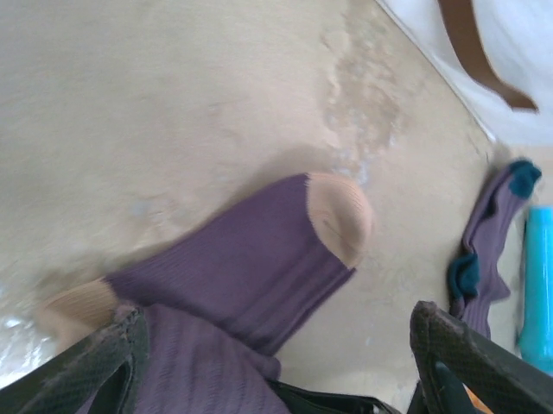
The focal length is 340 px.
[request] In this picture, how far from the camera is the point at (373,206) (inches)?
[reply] 10.2 in.
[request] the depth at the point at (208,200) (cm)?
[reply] 17.5 cm.
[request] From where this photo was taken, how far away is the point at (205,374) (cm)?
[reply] 13.9 cm.
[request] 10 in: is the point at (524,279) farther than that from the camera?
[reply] Yes.
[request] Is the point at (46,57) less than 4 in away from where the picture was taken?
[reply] No.
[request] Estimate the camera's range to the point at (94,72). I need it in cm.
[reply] 13.8 cm.
